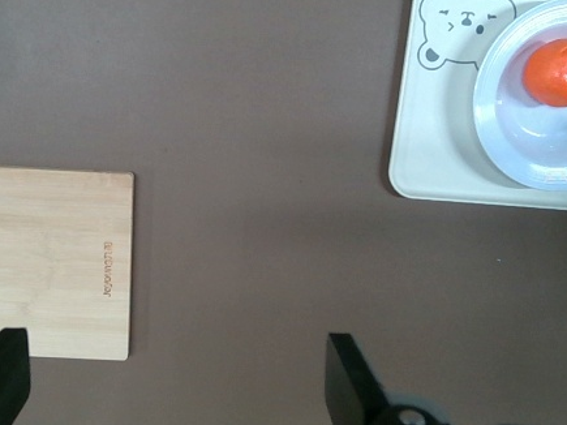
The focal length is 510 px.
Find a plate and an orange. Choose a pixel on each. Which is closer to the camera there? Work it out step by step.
Plate: pixel (549, 147), depth ≈ 61.3 cm
Orange: pixel (563, 73), depth ≈ 54.1 cm
Compare the depths: 54.1 < 61.3
Answer: orange
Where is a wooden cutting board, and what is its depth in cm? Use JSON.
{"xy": [18, 248], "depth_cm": 60.7}
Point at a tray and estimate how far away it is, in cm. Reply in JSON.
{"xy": [462, 8], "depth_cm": 58.4}
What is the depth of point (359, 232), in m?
0.627
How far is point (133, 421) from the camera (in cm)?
66.2
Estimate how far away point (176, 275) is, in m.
0.630
